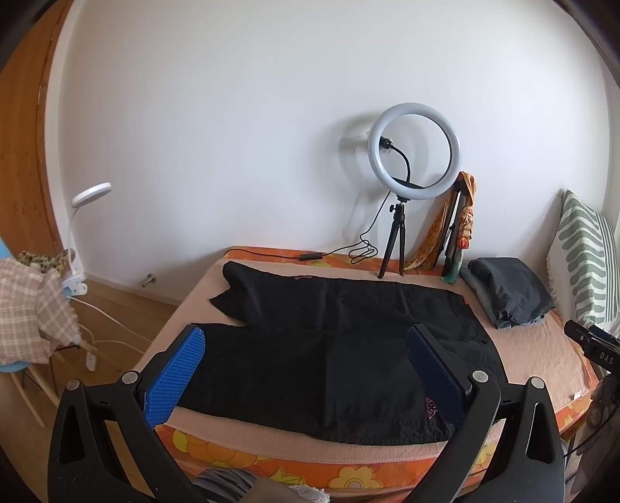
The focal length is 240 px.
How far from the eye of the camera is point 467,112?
0.485m

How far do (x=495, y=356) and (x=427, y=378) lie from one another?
1.525 feet

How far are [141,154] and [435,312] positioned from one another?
1096 millimetres

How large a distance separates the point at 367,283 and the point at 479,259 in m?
0.382

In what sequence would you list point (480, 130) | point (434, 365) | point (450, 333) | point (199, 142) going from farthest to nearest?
point (199, 142), point (480, 130), point (450, 333), point (434, 365)

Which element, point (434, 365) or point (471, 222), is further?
point (471, 222)

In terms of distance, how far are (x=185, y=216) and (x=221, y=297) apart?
426 mm

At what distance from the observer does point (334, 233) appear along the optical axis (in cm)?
74.2

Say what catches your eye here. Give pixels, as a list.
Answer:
- white desk lamp (92,194)

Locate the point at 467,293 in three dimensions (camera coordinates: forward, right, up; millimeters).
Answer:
(580, 484, -113)

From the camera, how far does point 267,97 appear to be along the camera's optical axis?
57.2 centimetres

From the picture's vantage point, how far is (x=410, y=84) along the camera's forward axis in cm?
48.9

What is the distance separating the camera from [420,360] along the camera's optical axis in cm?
9.0

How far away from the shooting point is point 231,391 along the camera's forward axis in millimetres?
322

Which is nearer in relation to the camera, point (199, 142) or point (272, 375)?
point (272, 375)

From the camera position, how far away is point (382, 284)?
1.990 ft

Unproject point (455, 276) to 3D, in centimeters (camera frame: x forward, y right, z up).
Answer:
(61.1, 45.4, -6.1)

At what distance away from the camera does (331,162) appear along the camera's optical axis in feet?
2.104
